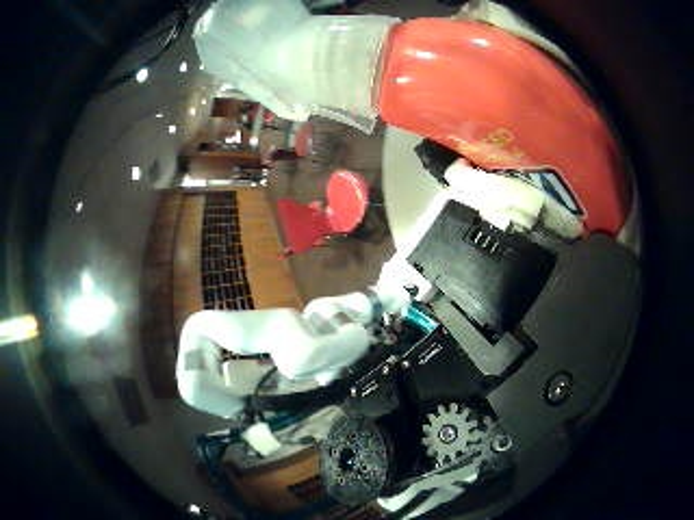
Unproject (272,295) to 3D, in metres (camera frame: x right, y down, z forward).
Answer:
(-1.308, 0.721, 2.792)

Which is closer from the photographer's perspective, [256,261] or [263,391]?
[263,391]

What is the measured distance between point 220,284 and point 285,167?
247.6 cm

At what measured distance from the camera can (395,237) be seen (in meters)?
0.46

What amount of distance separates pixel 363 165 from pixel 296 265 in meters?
2.10

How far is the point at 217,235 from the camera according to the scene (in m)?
2.86

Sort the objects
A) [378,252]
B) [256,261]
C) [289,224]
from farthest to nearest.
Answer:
[256,261], [378,252], [289,224]

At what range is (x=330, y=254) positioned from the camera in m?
2.00

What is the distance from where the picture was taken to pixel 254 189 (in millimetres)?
3842

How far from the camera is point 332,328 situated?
324 mm

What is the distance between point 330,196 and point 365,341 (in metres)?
1.12

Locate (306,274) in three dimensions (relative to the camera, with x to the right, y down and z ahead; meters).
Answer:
(-0.605, 0.293, 2.594)

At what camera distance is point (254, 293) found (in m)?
2.67

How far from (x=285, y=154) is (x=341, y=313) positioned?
1.59m

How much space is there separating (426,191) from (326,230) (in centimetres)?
91.5

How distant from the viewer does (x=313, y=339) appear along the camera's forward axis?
253mm

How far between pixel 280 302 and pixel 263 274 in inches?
24.89

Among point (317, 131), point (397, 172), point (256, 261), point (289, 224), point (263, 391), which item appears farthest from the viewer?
point (256, 261)

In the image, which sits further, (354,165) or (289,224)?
(354,165)

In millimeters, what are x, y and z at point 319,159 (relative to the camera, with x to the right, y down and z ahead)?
(-322, -1246, 1937)

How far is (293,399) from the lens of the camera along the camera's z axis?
0.19m

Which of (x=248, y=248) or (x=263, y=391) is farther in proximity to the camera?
(x=248, y=248)

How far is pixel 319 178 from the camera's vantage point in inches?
77.55
